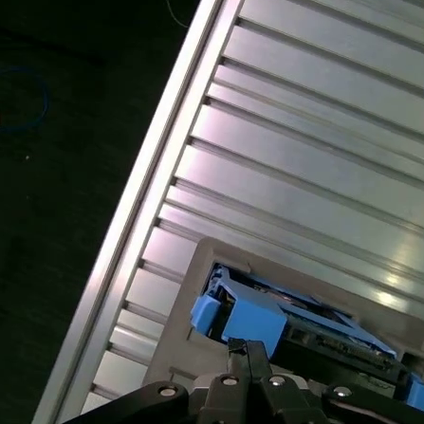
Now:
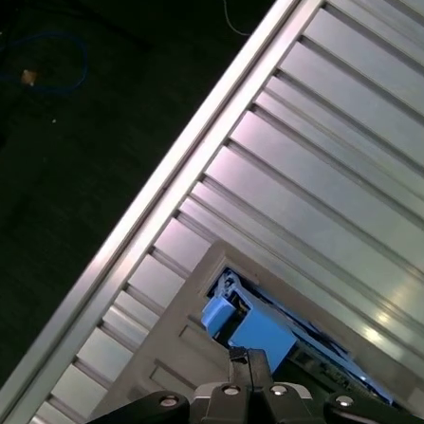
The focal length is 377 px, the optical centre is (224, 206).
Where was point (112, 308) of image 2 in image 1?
[117, 328]
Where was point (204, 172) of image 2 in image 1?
[174, 175]
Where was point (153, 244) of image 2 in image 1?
[141, 257]
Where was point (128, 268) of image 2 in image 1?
[123, 286]
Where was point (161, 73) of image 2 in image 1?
[121, 85]
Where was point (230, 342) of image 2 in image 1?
[223, 337]
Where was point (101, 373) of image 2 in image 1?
[121, 393]
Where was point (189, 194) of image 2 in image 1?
[165, 200]
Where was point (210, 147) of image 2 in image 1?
[174, 149]
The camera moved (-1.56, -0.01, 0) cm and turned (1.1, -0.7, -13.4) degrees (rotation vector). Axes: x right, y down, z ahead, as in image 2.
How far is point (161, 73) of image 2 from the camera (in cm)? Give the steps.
In image 1: (121, 85)
Lens distortion: small
Without the rotation = (121, 85) rotated by (-1.1, 0.7, 13.4) degrees = (156, 73)
Parallax in x = 156 - 161 = -5 px, too small to triangulate
Estimated depth: about 117.3 cm
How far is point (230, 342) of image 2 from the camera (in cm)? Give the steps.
In image 1: (223, 337)
Lens distortion: small
Without the rotation = (223, 337) rotated by (-1.1, 0.7, 13.4) degrees = (196, 342)
Parallax in x = 196 - 230 = -34 px
Pixels from centre = 196 - 224 = -28 px
Depth = (focal length * move right - pixels from centre * move ahead) / parallax = (377 * (-1.56) - (-28) * 0) / (-34) = (-588.12 - 0) / (-34) = -588.12 / (-34) = 17.3 cm
